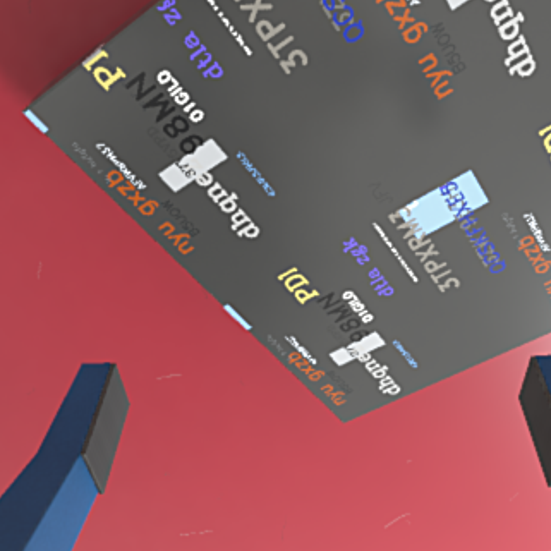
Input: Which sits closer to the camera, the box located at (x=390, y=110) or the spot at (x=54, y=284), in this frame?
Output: The box located at (x=390, y=110)
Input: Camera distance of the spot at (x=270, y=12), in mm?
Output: Around 157 millimeters
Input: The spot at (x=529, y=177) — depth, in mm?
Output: Around 184 millimeters
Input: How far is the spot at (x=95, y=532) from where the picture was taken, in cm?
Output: Around 36.5 centimeters
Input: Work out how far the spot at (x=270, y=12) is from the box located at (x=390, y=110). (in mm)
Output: Around 44 millimeters
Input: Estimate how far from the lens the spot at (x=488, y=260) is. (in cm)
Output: Around 20.5 centimeters
